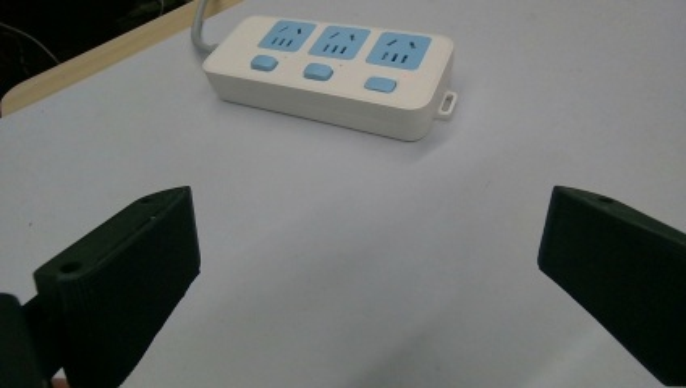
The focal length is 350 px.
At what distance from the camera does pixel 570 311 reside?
0.154 m

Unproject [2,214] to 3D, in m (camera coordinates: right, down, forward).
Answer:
(-0.235, 0.014, 0.241)

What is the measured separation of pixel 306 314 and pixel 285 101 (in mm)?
138

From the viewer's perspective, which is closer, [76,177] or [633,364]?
[633,364]

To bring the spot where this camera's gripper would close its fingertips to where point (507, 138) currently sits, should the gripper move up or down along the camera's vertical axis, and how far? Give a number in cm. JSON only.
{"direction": "up", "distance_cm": 4.1}

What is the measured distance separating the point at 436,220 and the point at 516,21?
0.183 metres

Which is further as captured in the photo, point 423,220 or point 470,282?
point 423,220

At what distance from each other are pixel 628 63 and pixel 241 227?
0.265 m

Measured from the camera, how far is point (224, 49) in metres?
0.256

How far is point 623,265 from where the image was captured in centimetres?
7.3

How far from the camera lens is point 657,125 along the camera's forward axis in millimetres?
197

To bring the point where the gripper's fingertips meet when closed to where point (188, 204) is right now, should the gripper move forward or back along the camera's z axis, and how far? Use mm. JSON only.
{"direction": "back", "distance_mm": 28}

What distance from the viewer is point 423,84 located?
0.666ft

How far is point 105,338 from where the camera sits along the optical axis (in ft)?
0.200

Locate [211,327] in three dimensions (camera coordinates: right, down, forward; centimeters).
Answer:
(-6.6, 6.7, 17.6)

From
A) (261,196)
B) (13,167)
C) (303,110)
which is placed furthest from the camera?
(13,167)

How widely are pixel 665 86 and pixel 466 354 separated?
0.204 metres

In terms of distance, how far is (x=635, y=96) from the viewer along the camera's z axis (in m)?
0.210

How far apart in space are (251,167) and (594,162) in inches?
7.89

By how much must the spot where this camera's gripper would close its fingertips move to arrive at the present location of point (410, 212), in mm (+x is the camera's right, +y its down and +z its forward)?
(27, 3, 79)

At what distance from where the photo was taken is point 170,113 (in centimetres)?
27.1

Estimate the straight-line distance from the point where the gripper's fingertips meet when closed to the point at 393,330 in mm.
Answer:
74

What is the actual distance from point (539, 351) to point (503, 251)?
0.151 ft

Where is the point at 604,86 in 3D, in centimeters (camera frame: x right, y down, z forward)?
(16.3, -6.7, 21.7)

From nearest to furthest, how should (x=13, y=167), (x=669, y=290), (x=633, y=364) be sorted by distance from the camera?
(x=669, y=290) → (x=633, y=364) → (x=13, y=167)

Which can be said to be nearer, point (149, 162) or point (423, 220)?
point (423, 220)

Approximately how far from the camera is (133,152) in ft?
0.832
